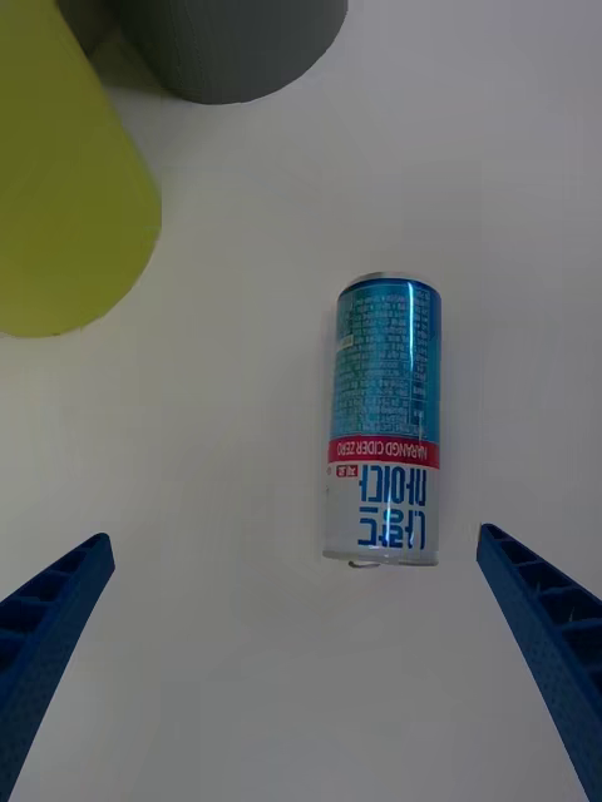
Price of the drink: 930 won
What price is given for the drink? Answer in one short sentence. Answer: The drink's price is 930 won.
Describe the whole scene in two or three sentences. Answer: A slim blue and white drink can with a red band and Korean lettering is on a plain pale surface, appearing upside down in the view. A yellow-green rounded object and a dark grey one are partly visible at the upper left. Two dark blue gripper fingers reach in from the lower left and right edges.
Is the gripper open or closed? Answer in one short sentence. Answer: The gripper is open.
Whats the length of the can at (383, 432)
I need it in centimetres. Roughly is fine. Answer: 13
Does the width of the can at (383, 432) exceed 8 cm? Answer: nope
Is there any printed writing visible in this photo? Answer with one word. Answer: Yes
